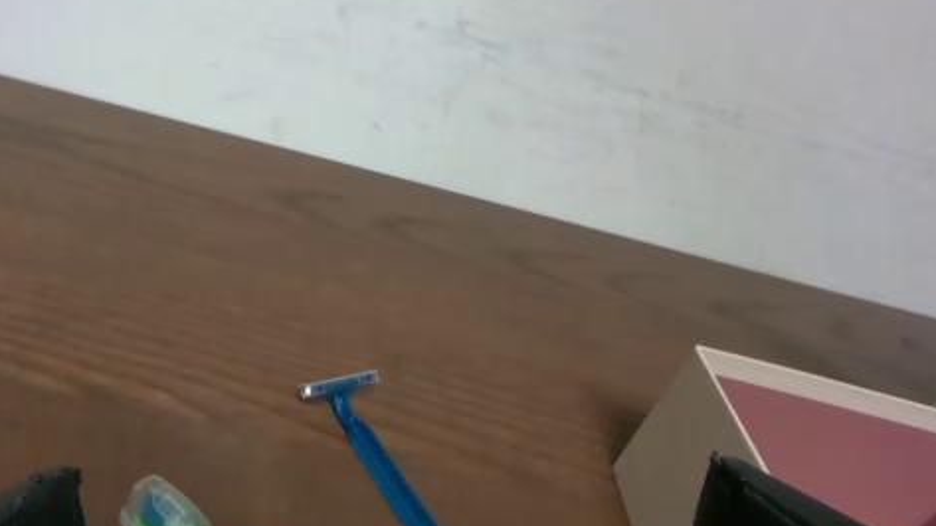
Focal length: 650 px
Q: In the camera image, if the gripper moves a little to the right, is it moving toward or away from the toothbrush at (x=165, y=523)?
A: Away from.
Q: If you guide a person sharing the camera's view toward the toothbrush at (x=165, y=523) by clock directions, with 12 straight ahead, is it closer to 3 o'clock or 9 o'clock?
A: 9 o'clock.
